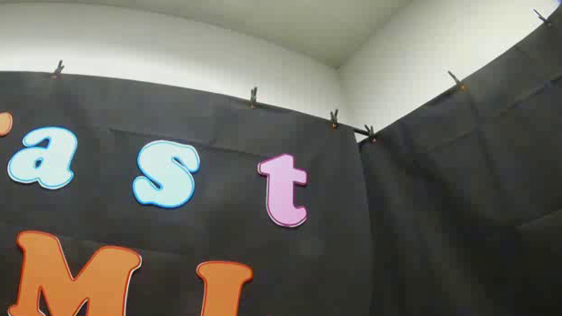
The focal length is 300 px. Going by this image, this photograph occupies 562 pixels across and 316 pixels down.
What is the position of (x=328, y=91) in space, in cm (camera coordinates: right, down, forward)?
(49.0, -72.8, 279.6)

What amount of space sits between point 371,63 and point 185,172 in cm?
222.7

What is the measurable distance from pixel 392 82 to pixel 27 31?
2698 mm

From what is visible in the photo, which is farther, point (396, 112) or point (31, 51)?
point (396, 112)

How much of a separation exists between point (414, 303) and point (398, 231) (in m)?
0.346

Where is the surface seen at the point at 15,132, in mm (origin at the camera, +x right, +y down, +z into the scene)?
(-808, -129, 641)

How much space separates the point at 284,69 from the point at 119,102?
188.5 centimetres

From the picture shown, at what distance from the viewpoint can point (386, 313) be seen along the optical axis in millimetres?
925

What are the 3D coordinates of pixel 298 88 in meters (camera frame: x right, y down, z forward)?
(0.182, -0.687, 2.551)

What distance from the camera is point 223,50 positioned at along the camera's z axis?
224.7cm

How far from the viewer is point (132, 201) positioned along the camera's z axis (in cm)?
74.3

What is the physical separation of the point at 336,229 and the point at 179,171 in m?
0.628

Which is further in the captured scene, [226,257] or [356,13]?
[356,13]

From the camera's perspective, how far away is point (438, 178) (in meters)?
1.120

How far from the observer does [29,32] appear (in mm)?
1303

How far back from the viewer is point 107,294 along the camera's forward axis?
0.588m

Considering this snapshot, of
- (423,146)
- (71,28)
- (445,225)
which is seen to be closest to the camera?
(445,225)

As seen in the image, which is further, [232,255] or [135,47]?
[135,47]

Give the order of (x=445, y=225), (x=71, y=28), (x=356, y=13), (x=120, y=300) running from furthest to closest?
(x=356, y=13) > (x=71, y=28) > (x=445, y=225) > (x=120, y=300)

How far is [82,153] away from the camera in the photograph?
28.78 inches

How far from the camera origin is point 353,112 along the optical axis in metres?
2.482

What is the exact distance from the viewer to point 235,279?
794 mm

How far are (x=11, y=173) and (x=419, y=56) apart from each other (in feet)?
8.160
